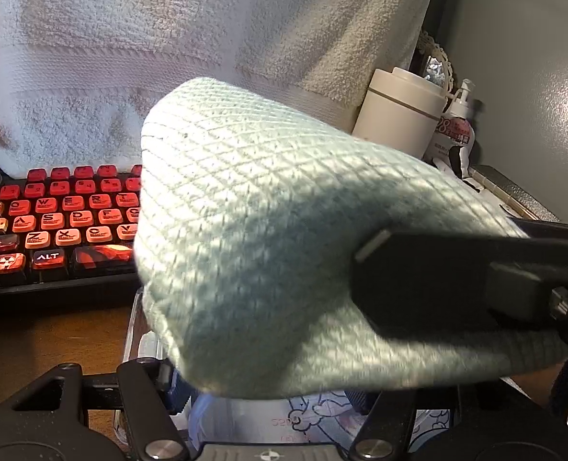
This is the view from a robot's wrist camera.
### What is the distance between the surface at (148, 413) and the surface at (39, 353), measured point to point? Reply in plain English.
Straight line: 111 mm.

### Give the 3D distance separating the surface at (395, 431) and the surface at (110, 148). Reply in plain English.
I'd say 280 mm.

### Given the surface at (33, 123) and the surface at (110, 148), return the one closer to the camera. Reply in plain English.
The surface at (33, 123) is nearer the lens.

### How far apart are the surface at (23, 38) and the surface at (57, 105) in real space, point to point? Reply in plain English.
roughly 68 mm

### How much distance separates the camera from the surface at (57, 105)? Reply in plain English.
I'd estimate 222 mm.

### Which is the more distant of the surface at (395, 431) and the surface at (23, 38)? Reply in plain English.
That's the surface at (23, 38).

